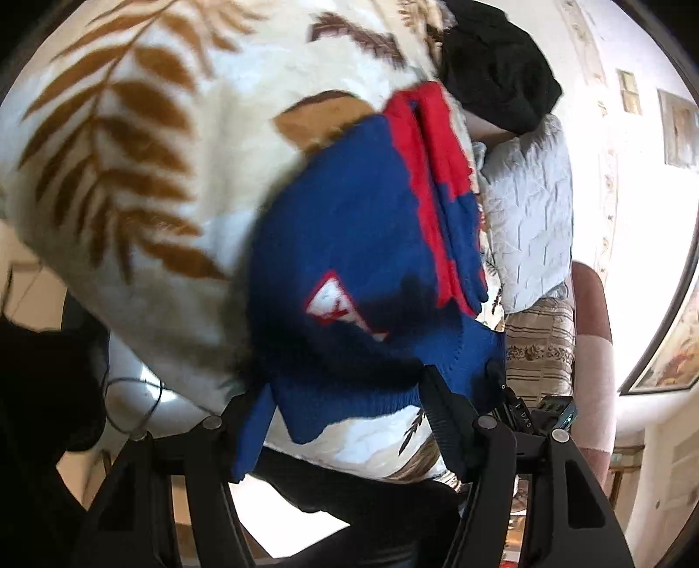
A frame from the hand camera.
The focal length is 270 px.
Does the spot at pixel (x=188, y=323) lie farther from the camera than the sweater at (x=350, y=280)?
Nope
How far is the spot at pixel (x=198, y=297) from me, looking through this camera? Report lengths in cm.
Roughly 9.7 cm
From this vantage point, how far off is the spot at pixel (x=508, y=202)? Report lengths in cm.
Roughly 51.3 cm
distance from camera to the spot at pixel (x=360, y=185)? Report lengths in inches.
Roughly 6.0 in
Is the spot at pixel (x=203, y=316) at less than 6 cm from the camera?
Nope
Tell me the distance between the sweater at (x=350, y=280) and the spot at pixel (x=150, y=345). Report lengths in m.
Roughly 0.112 m
